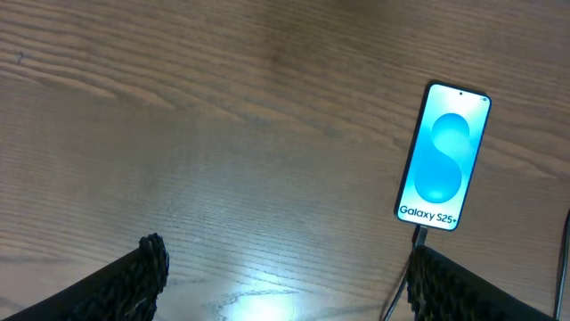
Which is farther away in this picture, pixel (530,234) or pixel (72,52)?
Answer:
pixel (530,234)
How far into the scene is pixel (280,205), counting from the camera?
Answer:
about 32.2 centimetres
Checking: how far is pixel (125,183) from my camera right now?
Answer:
about 30.8 centimetres
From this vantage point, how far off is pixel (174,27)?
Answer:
about 29.7 centimetres
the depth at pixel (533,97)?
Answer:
about 33.1 centimetres
